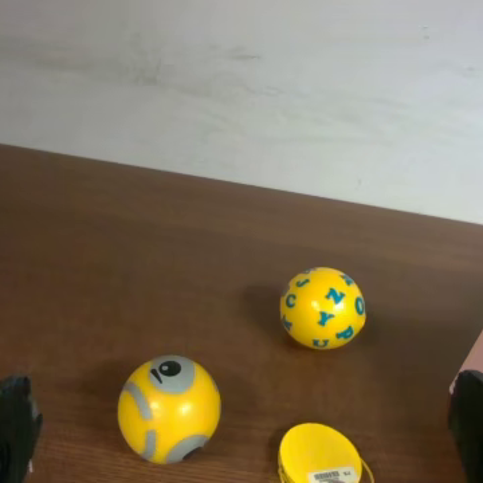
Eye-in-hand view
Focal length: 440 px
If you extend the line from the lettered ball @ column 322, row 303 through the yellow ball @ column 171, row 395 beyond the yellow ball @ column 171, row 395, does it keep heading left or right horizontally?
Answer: left
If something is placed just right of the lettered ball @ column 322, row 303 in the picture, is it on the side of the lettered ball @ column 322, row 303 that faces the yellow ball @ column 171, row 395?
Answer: no
